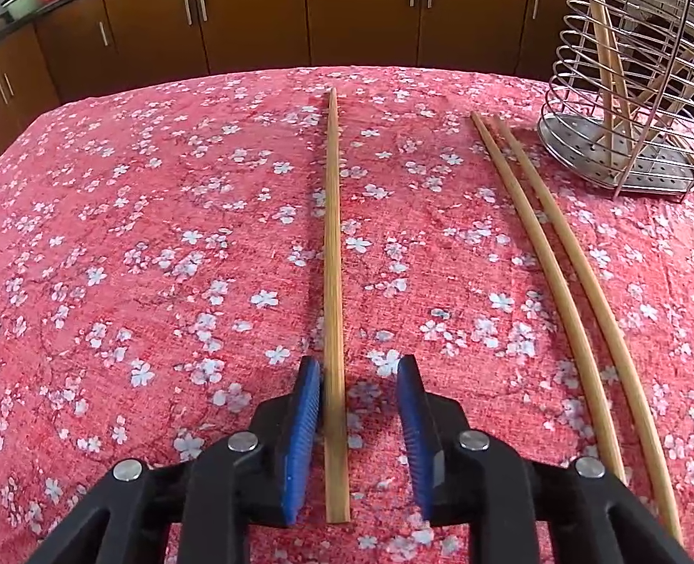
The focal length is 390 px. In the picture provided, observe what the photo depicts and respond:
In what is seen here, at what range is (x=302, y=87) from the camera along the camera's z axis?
268 mm

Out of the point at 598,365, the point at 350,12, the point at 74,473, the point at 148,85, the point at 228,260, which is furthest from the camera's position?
the point at 148,85

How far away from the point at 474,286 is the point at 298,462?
10.3 cm

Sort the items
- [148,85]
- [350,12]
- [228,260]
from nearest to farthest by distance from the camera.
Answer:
[228,260] → [350,12] → [148,85]

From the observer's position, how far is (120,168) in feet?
0.703

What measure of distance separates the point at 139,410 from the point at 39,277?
110 mm

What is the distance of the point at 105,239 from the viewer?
174 millimetres

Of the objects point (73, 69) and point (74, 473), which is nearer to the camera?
point (74, 473)

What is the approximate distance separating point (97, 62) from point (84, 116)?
1304 mm

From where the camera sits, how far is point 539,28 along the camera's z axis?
3.312ft

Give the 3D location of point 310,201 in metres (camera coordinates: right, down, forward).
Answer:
(-0.018, -0.039, 0.185)

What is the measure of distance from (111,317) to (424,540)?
14.7cm

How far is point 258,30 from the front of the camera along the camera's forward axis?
1076 millimetres

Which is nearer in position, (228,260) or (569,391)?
(569,391)

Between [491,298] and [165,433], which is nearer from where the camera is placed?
[165,433]

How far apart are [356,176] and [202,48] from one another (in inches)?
51.21

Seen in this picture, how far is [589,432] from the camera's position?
0.110m

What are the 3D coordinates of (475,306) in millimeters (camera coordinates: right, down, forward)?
(50, 10, 145)

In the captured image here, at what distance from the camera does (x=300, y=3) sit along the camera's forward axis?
1.005 metres

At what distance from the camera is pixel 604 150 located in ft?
0.647

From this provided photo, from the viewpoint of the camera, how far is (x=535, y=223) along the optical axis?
165 mm

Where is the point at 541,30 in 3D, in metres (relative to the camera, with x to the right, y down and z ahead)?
(0.679, -0.883, 1.018)

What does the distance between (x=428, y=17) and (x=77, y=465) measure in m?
1.371
